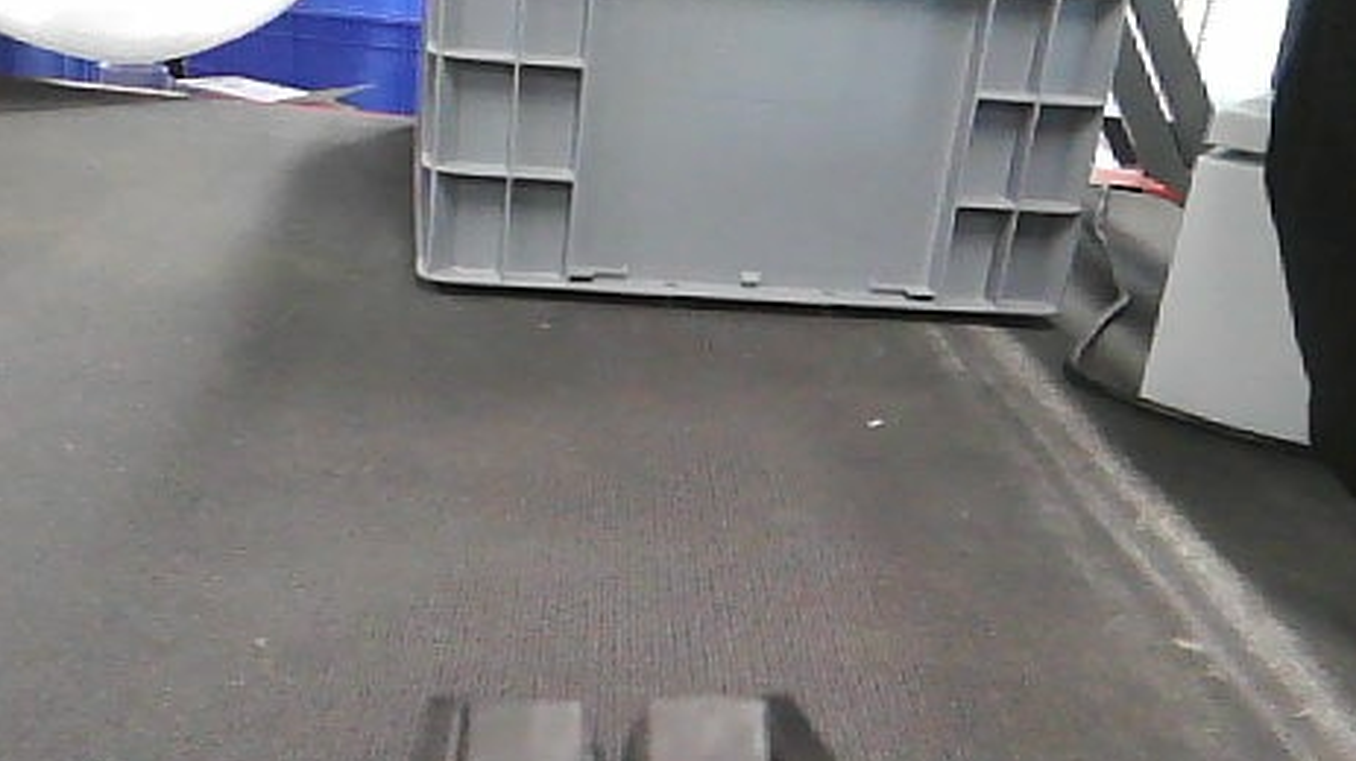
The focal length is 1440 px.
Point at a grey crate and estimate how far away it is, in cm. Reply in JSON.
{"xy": [789, 27], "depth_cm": 82.6}
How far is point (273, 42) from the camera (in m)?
1.643
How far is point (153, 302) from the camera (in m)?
0.790
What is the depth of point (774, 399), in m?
0.733
